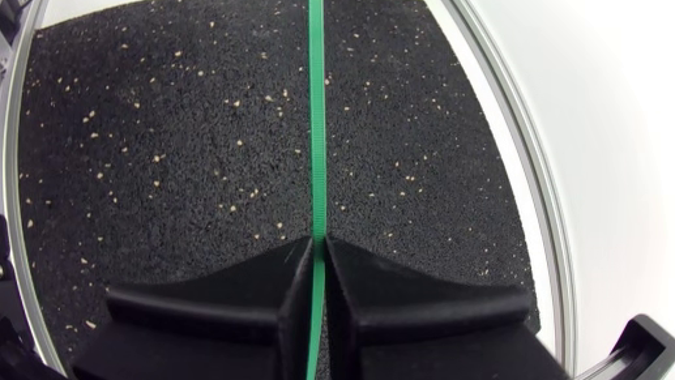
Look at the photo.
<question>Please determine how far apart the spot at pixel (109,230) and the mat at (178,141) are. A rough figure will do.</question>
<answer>0.10 m</answer>
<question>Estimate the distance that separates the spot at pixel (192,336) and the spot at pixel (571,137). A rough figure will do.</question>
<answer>0.56 m</answer>
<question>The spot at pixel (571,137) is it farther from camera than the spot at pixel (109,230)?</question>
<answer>yes</answer>
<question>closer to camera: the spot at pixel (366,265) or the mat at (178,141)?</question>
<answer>the spot at pixel (366,265)</answer>
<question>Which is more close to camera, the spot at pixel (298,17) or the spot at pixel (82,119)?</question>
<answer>the spot at pixel (82,119)</answer>
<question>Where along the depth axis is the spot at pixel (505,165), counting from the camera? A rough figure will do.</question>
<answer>0.42 m</answer>
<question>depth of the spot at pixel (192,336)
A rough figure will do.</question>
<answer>0.04 m</answer>
